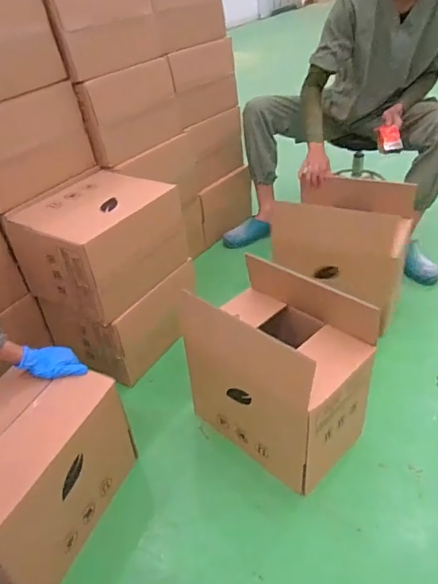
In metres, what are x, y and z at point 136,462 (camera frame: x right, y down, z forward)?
(-0.208, 0.430, 1.147)

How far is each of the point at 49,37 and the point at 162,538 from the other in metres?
1.282

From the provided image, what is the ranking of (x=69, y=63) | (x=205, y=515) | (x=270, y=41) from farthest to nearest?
(x=270, y=41), (x=69, y=63), (x=205, y=515)

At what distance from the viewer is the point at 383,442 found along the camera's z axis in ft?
4.072

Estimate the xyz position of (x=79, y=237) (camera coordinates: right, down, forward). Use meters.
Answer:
(-0.351, -0.137, 1.144)

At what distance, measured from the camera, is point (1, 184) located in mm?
1223

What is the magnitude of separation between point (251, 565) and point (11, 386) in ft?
2.037

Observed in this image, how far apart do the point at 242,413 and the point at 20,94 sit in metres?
1.011

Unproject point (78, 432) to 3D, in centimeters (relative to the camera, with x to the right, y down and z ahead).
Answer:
(-27.8, 27.8, 89.7)

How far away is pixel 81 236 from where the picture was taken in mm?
1152

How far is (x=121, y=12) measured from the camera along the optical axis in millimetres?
1442

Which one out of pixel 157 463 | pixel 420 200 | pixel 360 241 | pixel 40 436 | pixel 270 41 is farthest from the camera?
pixel 270 41

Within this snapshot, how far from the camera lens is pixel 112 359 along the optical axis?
129.5 centimetres

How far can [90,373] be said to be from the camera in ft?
3.264

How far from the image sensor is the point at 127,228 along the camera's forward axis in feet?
3.822

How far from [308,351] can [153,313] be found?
20.83 inches

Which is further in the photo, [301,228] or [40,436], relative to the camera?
[301,228]

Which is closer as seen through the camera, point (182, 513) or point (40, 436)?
point (40, 436)

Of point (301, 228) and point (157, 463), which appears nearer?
point (157, 463)

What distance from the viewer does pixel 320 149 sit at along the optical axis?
1.502 m

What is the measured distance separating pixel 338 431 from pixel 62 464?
22.88 inches

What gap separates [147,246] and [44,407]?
50.1cm

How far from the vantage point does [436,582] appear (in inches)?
34.88
